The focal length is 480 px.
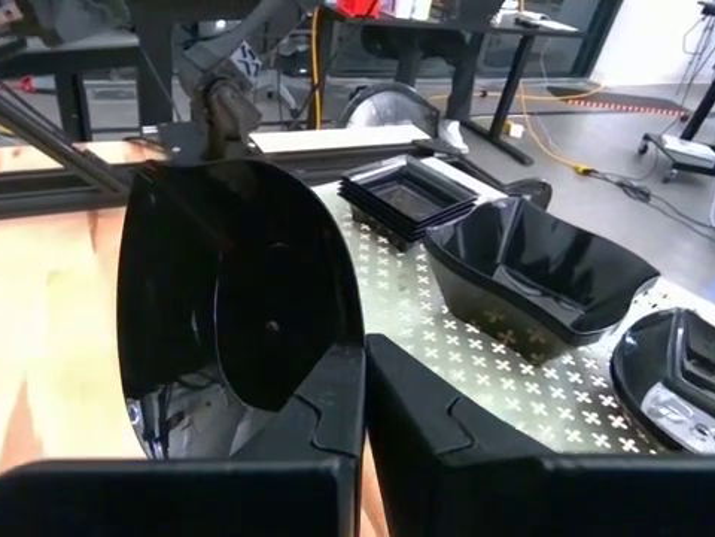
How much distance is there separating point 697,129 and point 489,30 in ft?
6.276

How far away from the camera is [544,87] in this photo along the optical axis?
4.691m

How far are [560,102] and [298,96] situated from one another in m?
2.565

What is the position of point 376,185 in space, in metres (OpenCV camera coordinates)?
(0.011, -0.052, 0.304)

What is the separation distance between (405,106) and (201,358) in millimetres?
2199

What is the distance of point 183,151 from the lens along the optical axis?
0.604 meters

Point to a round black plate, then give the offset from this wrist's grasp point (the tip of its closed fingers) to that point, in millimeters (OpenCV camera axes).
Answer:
[240,291], offset (-37, -12, 32)

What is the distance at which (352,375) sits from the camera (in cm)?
8.2

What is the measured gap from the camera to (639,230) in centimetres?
273.9

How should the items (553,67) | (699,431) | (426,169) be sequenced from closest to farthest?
(699,431) < (426,169) < (553,67)

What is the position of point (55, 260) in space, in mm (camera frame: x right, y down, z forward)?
(-292, -8, 445)

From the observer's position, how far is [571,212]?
2.766m

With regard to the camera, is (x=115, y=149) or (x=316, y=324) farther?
(x=115, y=149)

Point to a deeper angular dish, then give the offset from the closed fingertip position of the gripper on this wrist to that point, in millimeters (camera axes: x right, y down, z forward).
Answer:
(536,269), offset (96, -18, 166)

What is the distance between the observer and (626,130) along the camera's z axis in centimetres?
409.0

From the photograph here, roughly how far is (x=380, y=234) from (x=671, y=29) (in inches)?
214.24

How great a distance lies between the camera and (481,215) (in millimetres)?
270

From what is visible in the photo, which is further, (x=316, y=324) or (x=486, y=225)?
(x=486, y=225)

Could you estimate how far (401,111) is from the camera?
219.4 cm
